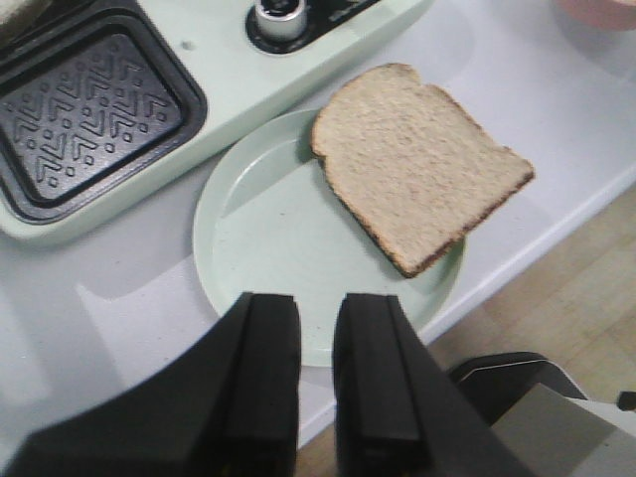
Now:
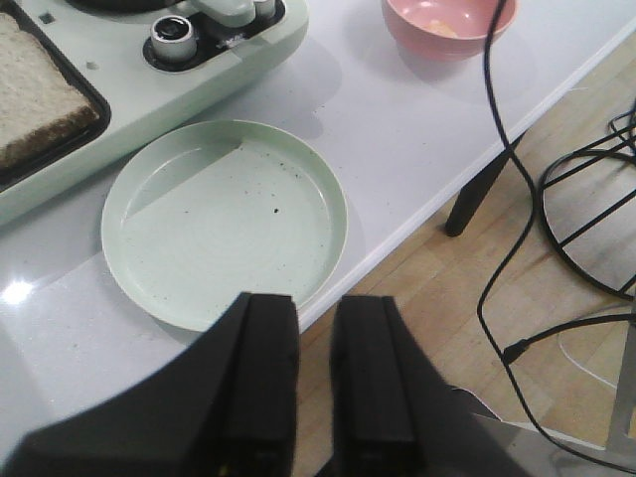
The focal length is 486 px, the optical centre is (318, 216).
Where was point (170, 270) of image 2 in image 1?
[264, 284]
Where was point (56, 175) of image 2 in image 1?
[149, 179]
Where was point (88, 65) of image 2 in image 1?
[185, 45]
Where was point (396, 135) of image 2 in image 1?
[536, 130]
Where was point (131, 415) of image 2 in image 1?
on the gripper
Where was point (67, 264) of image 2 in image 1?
[159, 265]
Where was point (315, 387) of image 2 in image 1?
hidden
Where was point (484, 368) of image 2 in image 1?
[574, 338]
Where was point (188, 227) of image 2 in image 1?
[285, 234]
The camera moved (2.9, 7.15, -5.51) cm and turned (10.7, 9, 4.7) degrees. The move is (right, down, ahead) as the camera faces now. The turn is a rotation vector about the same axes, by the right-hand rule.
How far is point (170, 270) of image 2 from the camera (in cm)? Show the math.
Match in image 1: (264, 284)
Lens distortion: small
With the camera's turn undone = (264, 284) rotated by (-10.7, -9, -4.7) degrees = (190, 392)
Shift in y = 392 - 270 = 122 px
Pixels from centre = 392 - 216 = 176 px
Depth = (focal length · move down - pixels from centre · move ahead) / shift = (486 · 7.15 - 176 · (-5.51)) / 122 = (3474.9 - (-969.76)) / 122 = 4444.66 / 122 = 36.4 cm
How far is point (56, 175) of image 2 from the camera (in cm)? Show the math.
Match in image 1: (149, 179)
Lens distortion: small
With the camera's turn undone = (149, 179) rotated by (-10.7, -9, -4.7) degrees = (57, 289)
Shift in y = 289 - 175 = 114 px
Pixels from centre = 289 - 216 = 73 px
Depth = (focal length · move down - pixels from centre · move ahead) / shift = (486 · 7.15 - 73 · (-5.51)) / 114 = (3474.9 - (-402.23)) / 114 = 3877.13 / 114 = 34.0 cm
